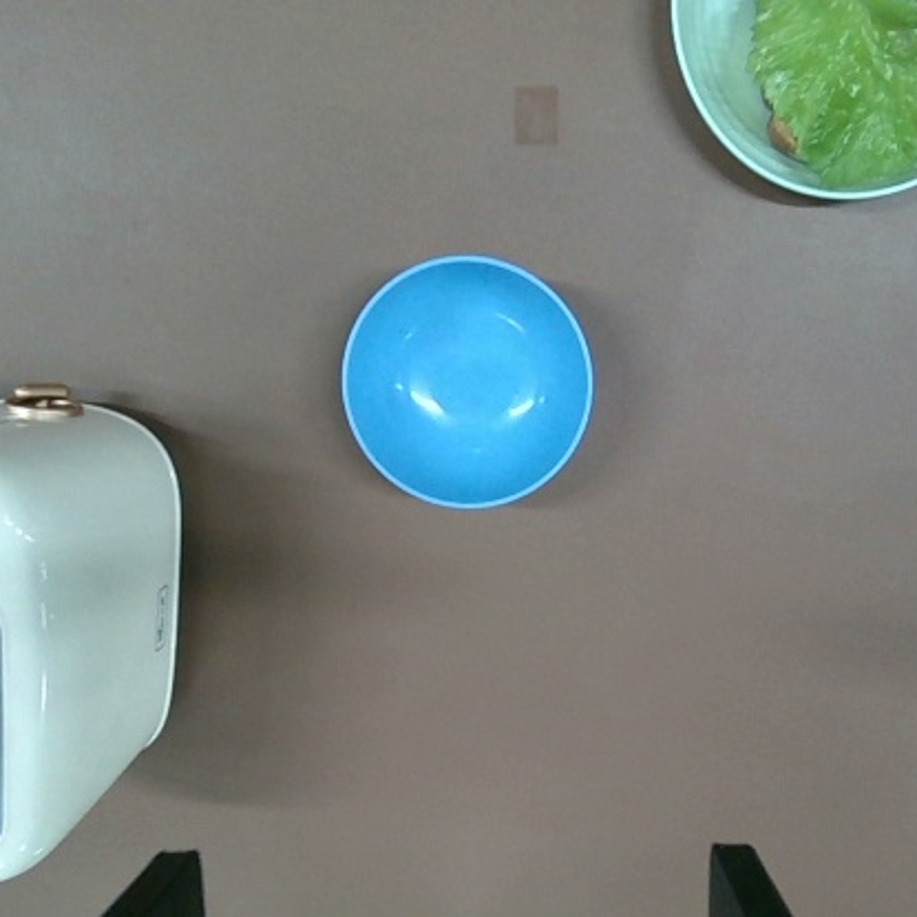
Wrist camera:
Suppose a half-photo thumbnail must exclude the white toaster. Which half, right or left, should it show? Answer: right
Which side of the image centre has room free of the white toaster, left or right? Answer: right
